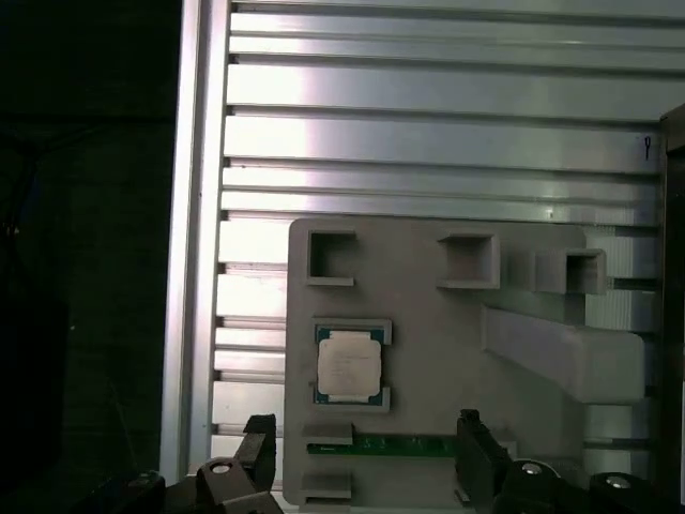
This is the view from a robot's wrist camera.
### Give the depth of the cpu located at [352, 365] relative to the camera.
About 293 millimeters.

### For the log: distance between the cpu located at [352, 365] and the spot at pixel [203, 273]?
About 130 millimeters.

### Depth reading at the spot at pixel [203, 273]?
About 318 millimeters.

### Can you tell how far the spot at pixel [302, 468] is from the camera?
About 305 millimeters.

### Tell me if the spot at pixel [551, 276] is nearer to the camera than 100 millimeters.
No.

